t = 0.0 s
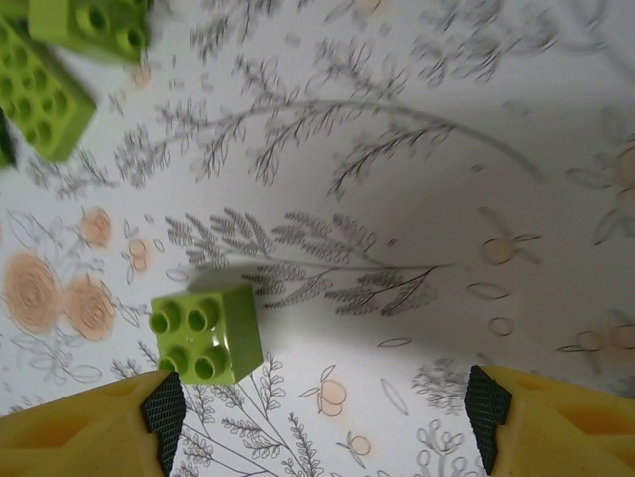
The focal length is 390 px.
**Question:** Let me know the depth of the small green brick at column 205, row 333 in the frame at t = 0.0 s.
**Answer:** Approx. 131 millimetres.

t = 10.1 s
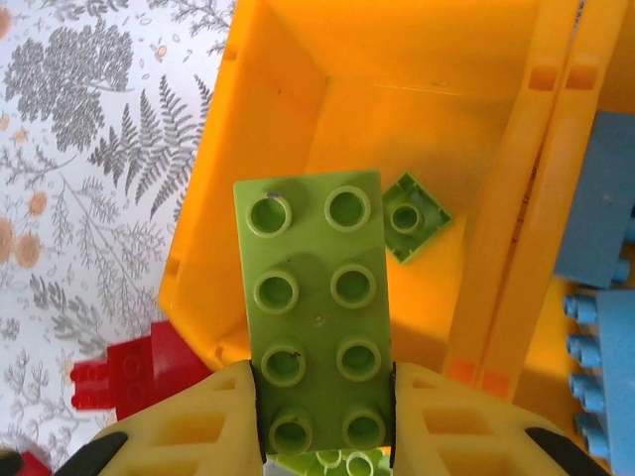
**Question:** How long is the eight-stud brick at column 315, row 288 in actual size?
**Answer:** Approx. 61 millimetres.

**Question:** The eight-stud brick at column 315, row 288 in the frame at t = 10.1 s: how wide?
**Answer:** Approx. 31 millimetres.

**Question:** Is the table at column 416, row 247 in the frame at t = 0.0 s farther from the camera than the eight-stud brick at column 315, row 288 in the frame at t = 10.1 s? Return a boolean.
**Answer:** True

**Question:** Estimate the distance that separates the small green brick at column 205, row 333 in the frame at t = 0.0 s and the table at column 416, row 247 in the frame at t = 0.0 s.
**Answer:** Approx. 76 millimetres.

